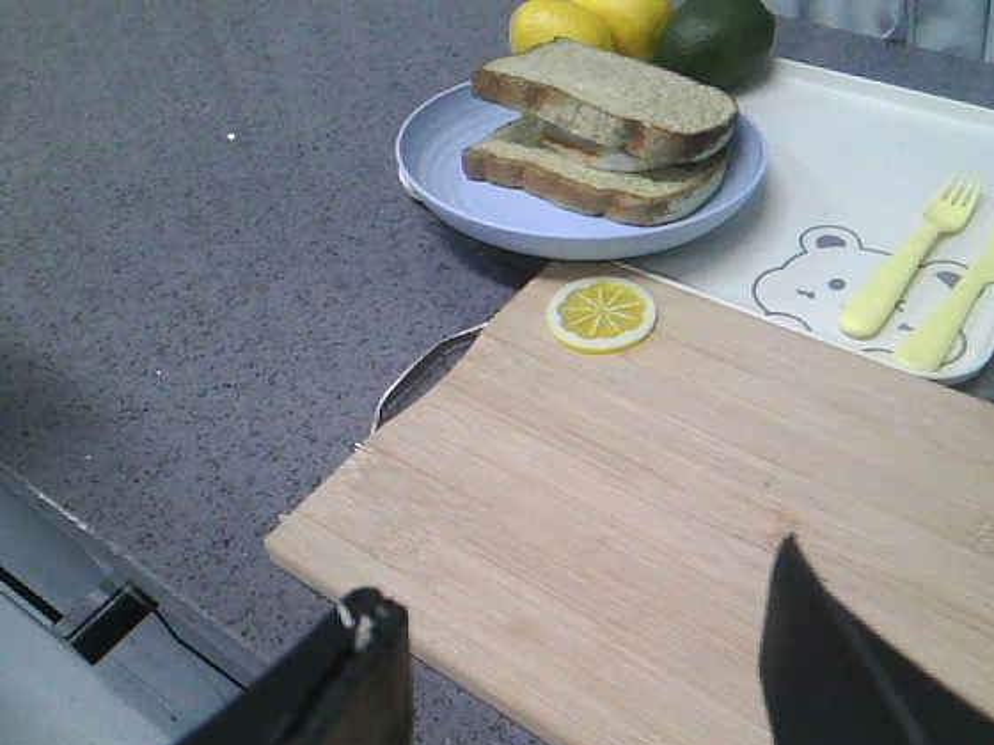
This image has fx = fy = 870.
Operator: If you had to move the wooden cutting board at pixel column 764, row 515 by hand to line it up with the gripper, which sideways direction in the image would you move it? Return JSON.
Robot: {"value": "left"}
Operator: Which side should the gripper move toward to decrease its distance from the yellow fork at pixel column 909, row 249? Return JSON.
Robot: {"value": "right"}
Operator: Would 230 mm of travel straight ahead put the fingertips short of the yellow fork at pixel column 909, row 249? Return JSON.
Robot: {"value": true}
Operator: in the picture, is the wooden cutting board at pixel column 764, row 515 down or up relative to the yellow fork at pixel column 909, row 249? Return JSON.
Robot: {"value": "down"}
